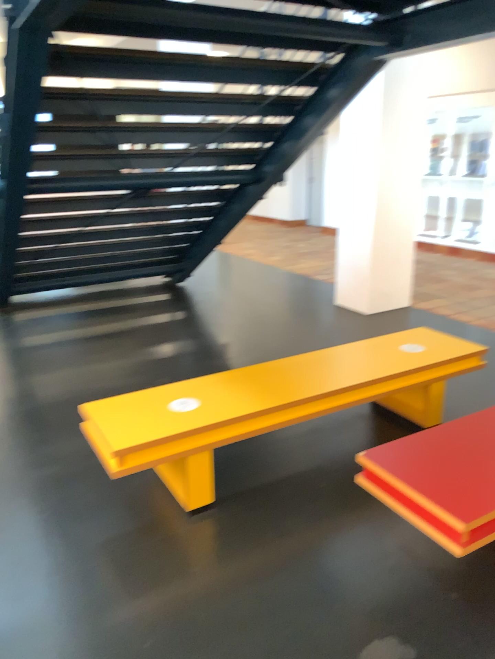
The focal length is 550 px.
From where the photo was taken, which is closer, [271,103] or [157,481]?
[157,481]

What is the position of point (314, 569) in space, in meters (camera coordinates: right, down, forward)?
(0.27, 0.97, 2.14)

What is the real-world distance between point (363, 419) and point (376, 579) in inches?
52.6

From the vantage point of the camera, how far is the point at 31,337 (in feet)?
16.0

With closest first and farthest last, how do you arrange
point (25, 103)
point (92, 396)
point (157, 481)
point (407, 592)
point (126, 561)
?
point (407, 592) < point (126, 561) < point (157, 481) < point (25, 103) < point (92, 396)

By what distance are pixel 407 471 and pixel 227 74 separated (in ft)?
8.87

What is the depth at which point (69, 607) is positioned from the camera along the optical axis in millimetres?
1976

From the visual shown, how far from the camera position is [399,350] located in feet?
10.7

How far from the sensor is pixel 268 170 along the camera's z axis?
4676 millimetres

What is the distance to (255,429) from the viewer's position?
2.51 m

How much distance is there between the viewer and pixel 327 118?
152 inches

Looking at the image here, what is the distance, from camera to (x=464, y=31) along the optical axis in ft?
9.38

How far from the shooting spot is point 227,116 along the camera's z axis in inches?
154

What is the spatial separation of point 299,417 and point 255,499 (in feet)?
1.46

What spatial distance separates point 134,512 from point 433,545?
51.7 inches

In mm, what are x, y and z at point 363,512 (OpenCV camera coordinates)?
(534, 867, 2486)

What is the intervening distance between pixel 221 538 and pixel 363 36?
2723 mm

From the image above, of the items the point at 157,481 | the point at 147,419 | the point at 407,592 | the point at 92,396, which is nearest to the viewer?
the point at 407,592

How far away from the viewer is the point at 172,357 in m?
4.41

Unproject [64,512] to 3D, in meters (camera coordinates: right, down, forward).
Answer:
(-0.84, 0.87, 2.50)

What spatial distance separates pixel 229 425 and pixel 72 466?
3.21ft

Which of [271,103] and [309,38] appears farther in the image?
[271,103]

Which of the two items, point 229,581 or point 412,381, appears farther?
point 412,381
